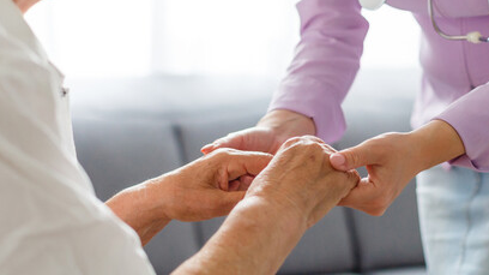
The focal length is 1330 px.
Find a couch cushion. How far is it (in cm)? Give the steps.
Position in the image: (404, 210)
Opposite edges: (375, 99), (392, 265)
Span in the image = sqrt((392 - 375)^2 + (265 - 99)^2) = 167 px
Real span: about 35.0 cm
Depth = focal length * real span / span in the image = 1330 * 35.0 / 167 = 278.7 cm
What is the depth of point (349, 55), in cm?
189.4
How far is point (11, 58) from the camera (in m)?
1.186
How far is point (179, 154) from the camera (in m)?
2.543
